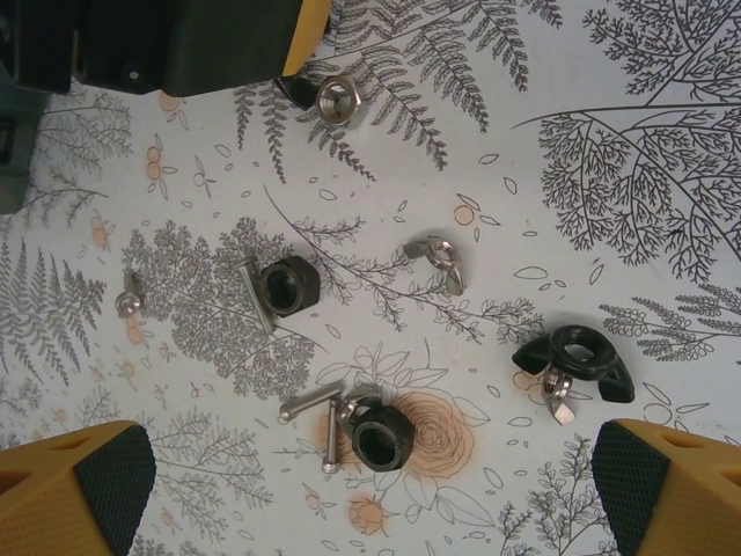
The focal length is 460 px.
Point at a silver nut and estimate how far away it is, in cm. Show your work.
Pixel: (340, 104)
Edge pixels: (334, 125), (350, 78)
Apparent size = sqrt((350 - 334)**2 + (125 - 78)**2) = 50 px
Actual size ~ 1.8 cm
Distance from the camera = focal length * actual size / apparent size = 460 * 1.8 / 50 = 16.6 cm
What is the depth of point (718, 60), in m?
0.130
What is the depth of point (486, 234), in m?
0.167
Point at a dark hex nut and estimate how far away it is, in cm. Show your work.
Pixel: (290, 283)
Edge pixels: (262, 297), (317, 273)
Apparent size = sqrt((317 - 262)**2 + (297 - 273)**2) = 60 px
Actual size ~ 2.7 cm
Distance from the camera = focal length * actual size / apparent size = 460 * 2.7 / 60 = 20.7 cm
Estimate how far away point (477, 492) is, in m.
0.186
